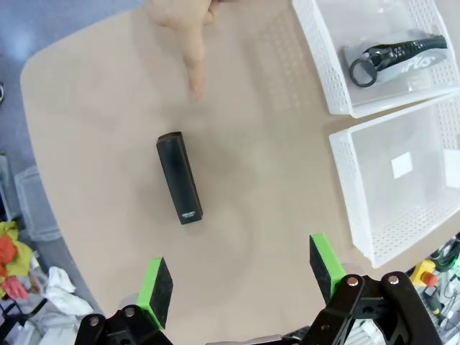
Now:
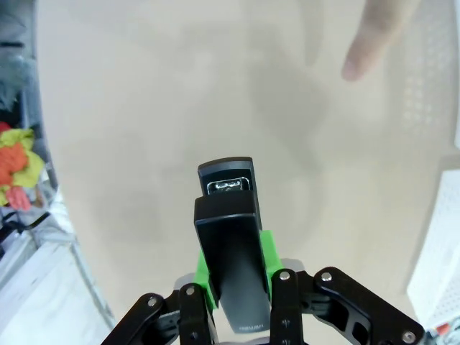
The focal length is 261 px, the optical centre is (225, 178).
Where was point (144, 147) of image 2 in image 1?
[106, 178]
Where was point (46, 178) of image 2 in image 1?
[37, 265]
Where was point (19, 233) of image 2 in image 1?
[22, 325]
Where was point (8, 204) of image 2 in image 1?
[6, 296]
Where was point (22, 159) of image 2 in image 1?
[11, 250]
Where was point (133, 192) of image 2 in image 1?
[106, 211]
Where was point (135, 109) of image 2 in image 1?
[96, 155]
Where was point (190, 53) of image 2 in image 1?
[121, 114]
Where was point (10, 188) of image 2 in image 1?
[5, 279]
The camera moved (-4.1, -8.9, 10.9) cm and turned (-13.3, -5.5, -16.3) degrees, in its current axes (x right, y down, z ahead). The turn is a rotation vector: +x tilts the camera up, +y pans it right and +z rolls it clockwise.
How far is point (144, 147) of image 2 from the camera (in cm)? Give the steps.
Match in image 1: (106, 178)
Lens distortion: too large to triangulate
Depth: about 21.8 cm
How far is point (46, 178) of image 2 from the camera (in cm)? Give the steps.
Match in image 1: (37, 265)
Lens distortion: too large to triangulate
Depth: about 111.5 cm
